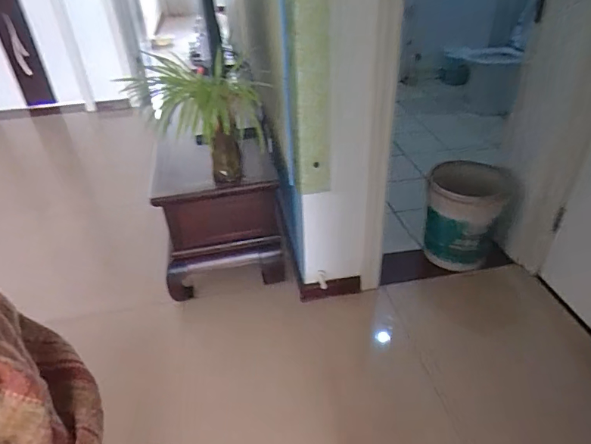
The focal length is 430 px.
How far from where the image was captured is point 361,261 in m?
1.536

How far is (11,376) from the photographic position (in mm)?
191

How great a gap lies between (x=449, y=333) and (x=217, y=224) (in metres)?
0.935

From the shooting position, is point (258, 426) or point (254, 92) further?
point (258, 426)

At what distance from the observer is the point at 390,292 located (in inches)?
64.59

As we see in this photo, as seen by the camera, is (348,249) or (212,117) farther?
(348,249)

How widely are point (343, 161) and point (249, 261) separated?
55.0 centimetres

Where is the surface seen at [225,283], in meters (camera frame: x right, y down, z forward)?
(-0.283, 0.251, 1.746)

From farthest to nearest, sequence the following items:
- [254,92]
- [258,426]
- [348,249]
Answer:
[348,249] > [258,426] > [254,92]

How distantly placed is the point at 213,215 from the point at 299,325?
19.76 inches

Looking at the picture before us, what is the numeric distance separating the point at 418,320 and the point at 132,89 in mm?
2090

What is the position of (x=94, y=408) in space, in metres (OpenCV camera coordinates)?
(-0.123, 0.113, 0.262)

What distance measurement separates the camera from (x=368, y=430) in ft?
4.005

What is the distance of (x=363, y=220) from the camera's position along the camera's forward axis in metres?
1.456

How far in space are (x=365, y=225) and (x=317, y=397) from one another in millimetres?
580

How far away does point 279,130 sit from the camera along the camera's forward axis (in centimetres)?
129.0

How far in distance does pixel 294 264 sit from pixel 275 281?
13.5cm

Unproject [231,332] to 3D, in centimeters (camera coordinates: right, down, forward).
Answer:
(-24.1, 41.7, 162.8)

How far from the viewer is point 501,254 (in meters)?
1.690

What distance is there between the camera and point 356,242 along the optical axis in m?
1.499

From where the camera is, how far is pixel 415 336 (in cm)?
157.9

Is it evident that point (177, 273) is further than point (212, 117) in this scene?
Yes

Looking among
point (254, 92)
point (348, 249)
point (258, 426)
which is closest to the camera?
point (254, 92)
